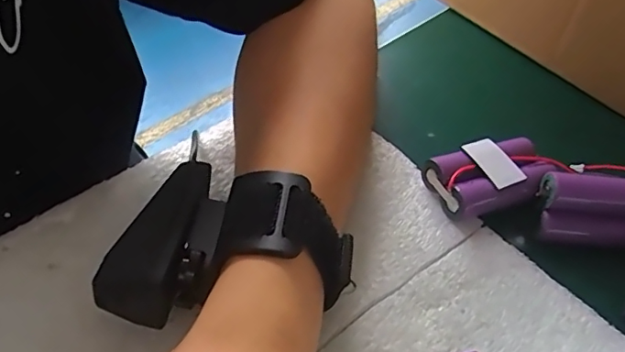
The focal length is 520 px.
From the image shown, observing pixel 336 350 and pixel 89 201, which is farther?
pixel 89 201

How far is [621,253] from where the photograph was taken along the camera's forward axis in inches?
10.37

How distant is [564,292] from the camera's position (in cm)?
23.8

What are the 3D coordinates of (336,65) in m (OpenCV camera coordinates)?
(0.012, -0.052, 0.246)

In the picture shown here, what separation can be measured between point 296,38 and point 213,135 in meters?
0.08

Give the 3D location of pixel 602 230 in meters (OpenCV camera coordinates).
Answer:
(0.146, 0.027, 0.261)

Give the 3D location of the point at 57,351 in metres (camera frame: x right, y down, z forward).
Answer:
(-0.104, 0.071, 0.211)

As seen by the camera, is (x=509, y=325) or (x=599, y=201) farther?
(x=599, y=201)

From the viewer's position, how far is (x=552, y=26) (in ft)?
1.10

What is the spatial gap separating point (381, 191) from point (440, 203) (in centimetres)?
3.0

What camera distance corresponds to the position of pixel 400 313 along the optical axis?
0.750ft

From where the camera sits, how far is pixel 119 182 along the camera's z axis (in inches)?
10.43

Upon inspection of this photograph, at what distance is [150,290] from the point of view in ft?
0.63

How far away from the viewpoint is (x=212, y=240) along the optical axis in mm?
205

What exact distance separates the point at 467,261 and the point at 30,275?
0.20 m

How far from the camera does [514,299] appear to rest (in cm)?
23.4

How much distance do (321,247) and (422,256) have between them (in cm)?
7.1

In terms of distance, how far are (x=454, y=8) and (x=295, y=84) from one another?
0.20m

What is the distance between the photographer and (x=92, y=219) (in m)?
0.25

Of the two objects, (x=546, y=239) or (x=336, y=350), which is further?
(x=546, y=239)

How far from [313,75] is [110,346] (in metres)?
0.14
